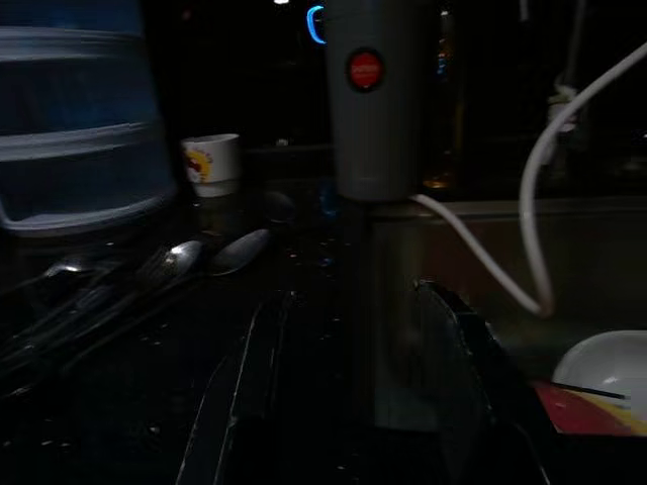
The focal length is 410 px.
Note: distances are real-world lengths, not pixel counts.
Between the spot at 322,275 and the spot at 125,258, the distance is 19.4 centimeters.
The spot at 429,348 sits 9.8 centimeters from the camera.
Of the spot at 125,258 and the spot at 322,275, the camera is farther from the spot at 125,258.
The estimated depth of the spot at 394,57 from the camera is 44.6 centimeters.
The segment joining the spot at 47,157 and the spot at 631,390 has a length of 68.2 centimeters.
